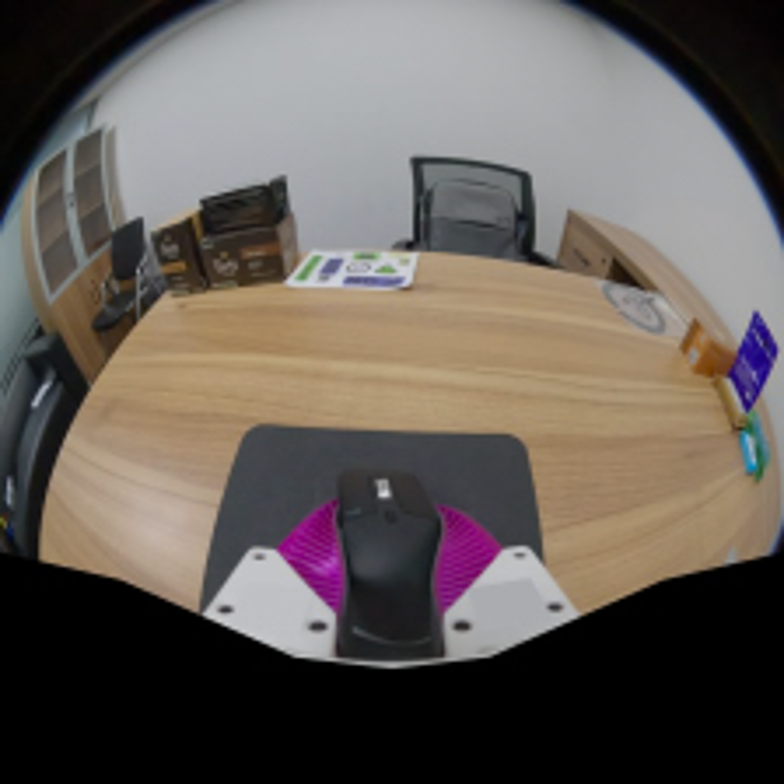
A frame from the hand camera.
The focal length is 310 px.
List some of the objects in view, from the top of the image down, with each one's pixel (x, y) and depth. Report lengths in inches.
- black mesh office chair: [470, 208]; 30.3 in
- brown cardboard box: [176, 243]; 14.5 in
- brown cardboard box: [267, 253]; 16.3 in
- white sticker sheet: [355, 271]; 18.6 in
- black mouse pad: [278, 477]; 9.3 in

